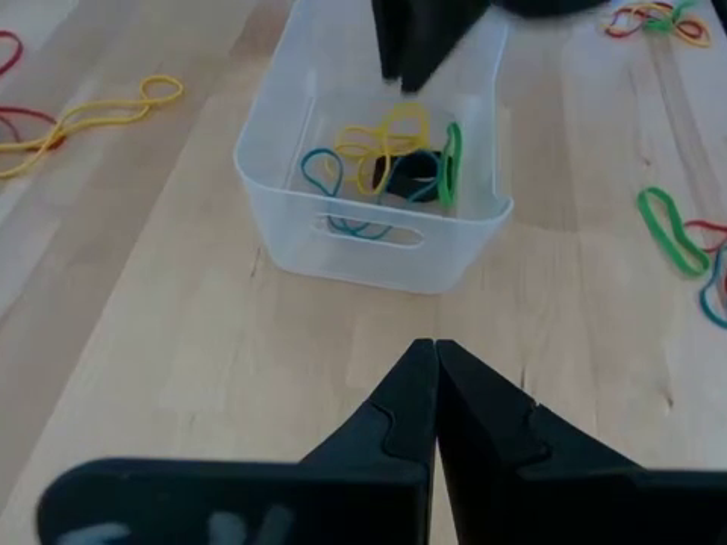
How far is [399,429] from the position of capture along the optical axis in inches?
2.60

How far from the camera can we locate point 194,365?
262mm

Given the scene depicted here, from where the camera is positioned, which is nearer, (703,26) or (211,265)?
(211,265)

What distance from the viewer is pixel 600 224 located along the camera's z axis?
0.34 meters

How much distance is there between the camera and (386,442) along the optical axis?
62mm

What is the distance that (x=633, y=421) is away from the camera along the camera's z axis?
0.868 feet

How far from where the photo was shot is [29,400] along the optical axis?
24.5 cm

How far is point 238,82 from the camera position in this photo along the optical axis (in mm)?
389

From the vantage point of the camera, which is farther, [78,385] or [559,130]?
[559,130]

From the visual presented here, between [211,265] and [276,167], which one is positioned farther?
[276,167]

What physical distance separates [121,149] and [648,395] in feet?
1.21

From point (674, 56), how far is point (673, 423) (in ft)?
1.26

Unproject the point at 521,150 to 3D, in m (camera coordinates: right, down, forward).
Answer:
(0.122, -0.094, 0.377)

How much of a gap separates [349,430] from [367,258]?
208mm

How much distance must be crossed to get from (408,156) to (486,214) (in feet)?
0.21

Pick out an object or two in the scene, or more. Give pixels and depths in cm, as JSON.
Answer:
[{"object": "bin", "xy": [338, 249], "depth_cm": 26.9}]

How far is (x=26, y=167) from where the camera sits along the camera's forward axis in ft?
1.06

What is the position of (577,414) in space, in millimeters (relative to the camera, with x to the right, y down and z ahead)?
(118, 78, 265)
